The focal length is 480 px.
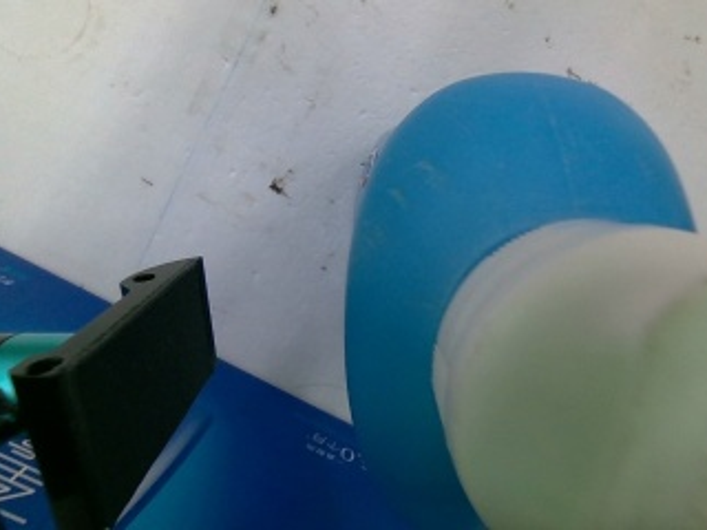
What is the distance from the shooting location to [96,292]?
9.25 inches

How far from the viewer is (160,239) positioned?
231 millimetres

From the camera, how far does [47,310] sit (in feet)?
0.67

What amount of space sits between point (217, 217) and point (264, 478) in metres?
0.12

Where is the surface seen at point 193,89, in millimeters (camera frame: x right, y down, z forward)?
(-70, -78, 219)

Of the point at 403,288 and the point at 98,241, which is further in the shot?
the point at 98,241

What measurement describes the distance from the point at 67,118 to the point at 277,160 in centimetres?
9.3

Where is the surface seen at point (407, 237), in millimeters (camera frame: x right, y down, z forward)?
(7, -4, 62)

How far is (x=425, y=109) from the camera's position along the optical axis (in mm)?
63

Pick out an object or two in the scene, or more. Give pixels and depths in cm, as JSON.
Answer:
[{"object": "blue box", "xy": [261, 464], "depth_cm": 17.9}]

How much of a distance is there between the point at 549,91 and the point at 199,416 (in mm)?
172

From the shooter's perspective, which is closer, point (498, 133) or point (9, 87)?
point (498, 133)

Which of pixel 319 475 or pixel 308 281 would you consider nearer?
pixel 319 475

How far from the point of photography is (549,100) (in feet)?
0.20

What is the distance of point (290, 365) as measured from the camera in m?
0.24

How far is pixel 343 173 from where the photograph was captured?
22.4cm

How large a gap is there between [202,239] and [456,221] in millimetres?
191

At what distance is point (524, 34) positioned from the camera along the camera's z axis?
21.2 centimetres
